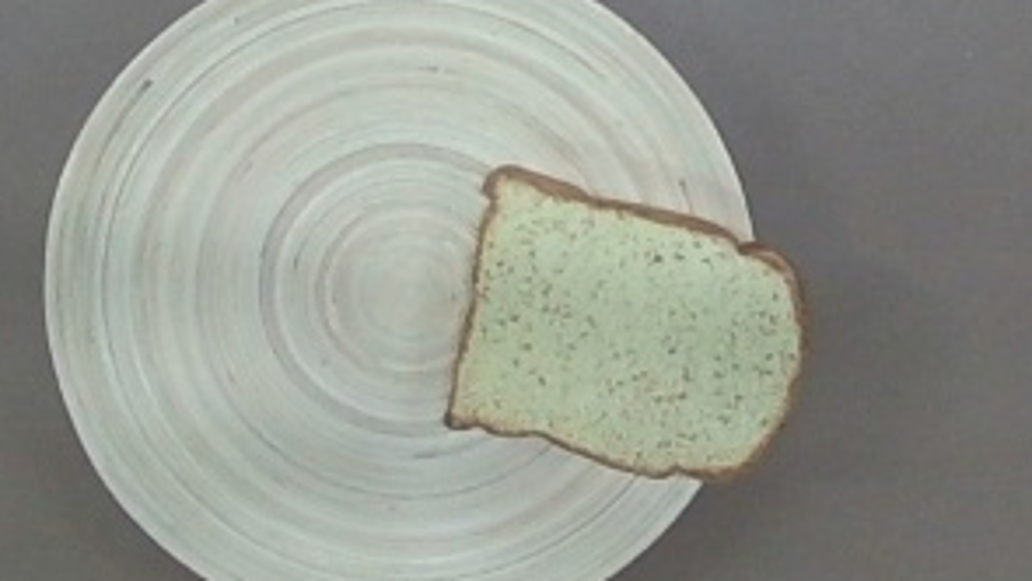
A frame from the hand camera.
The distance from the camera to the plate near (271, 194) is 58.6 cm.
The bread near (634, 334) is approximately 13.8 cm in width.
